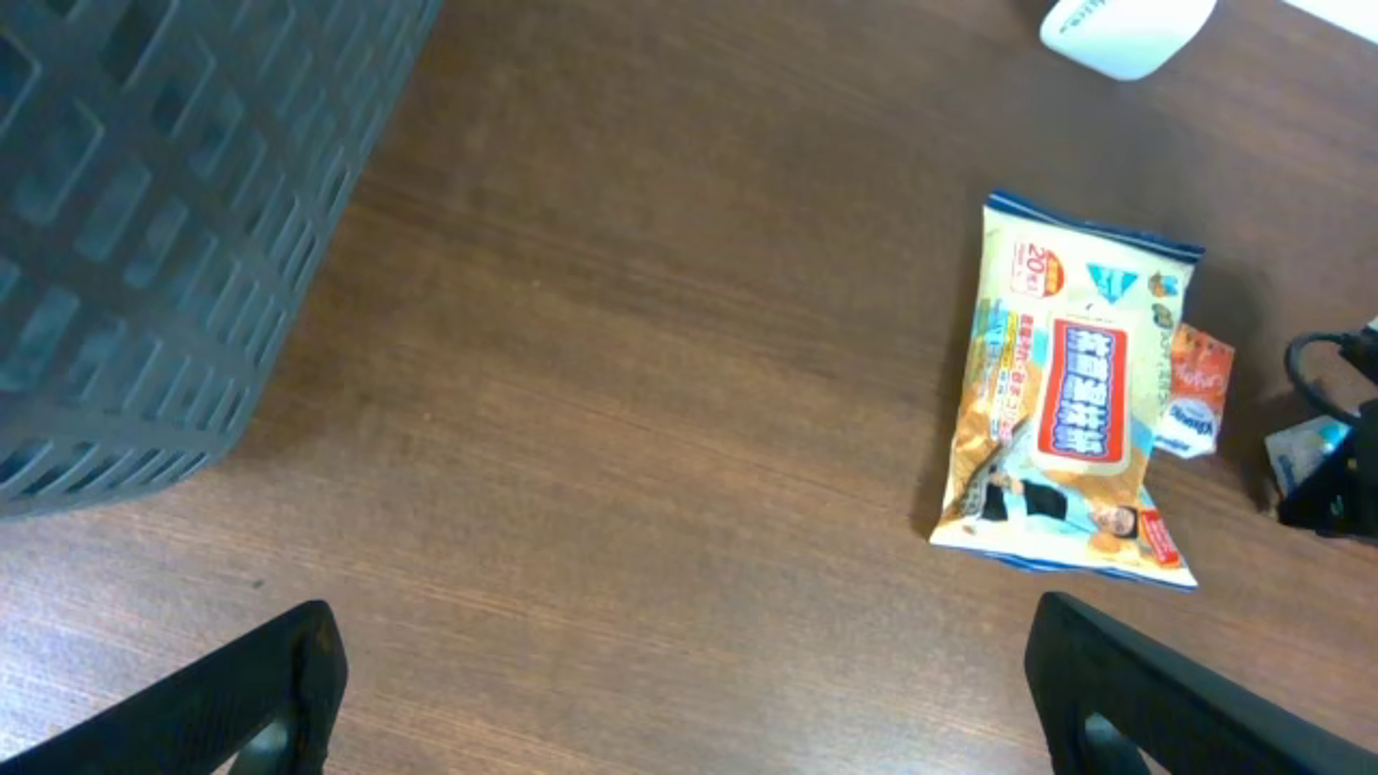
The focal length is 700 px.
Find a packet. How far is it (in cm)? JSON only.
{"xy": [1049, 509], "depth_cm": 38.1}
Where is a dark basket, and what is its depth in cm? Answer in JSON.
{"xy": [194, 108], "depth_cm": 18.6}
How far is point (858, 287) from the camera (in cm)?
42.1
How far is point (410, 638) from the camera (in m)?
0.34
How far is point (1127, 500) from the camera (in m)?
0.39
